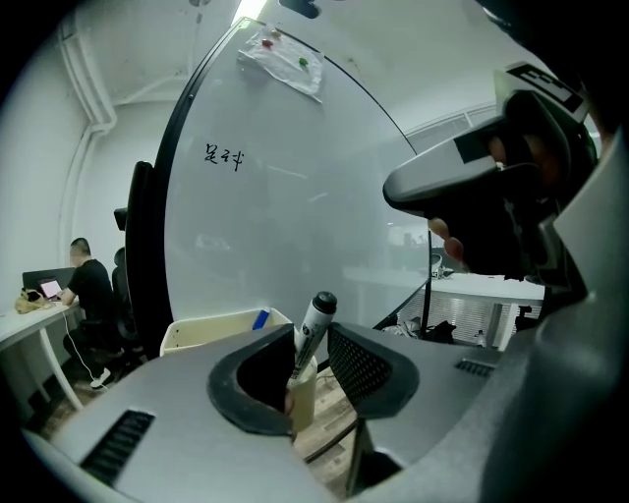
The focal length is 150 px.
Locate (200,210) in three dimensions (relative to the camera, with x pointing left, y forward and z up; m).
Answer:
(0.123, 0.134, 0.044)

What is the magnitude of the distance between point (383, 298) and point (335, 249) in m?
0.241

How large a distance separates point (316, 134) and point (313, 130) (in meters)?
0.011

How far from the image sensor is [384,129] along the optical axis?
473 millimetres

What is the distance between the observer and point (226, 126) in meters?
0.141

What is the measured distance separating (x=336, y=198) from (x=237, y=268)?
0.207m

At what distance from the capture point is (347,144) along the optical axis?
297 millimetres

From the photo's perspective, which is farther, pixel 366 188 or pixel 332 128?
pixel 366 188

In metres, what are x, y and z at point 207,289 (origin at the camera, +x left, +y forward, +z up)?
(0.116, 0.138, -0.041)

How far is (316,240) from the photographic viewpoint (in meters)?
0.235

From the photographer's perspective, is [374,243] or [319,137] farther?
[374,243]

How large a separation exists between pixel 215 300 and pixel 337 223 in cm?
22.3

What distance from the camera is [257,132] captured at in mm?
168

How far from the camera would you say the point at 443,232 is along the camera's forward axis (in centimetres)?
9.0

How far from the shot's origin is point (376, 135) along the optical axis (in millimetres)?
411

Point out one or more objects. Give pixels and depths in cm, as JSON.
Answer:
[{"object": "white-bodied whiteboard marker", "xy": [313, 332], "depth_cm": 9.6}]

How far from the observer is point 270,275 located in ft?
0.609

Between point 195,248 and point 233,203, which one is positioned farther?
point 233,203
